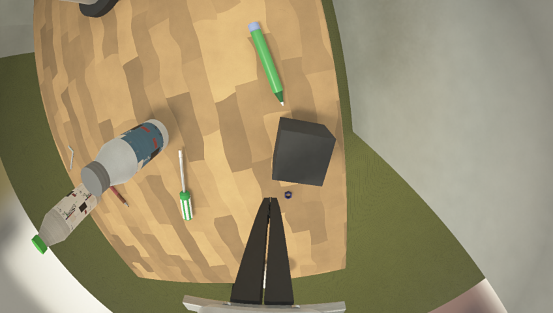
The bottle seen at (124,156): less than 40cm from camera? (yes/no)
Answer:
yes
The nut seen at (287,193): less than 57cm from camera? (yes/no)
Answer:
yes
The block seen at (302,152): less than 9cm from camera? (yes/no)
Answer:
no
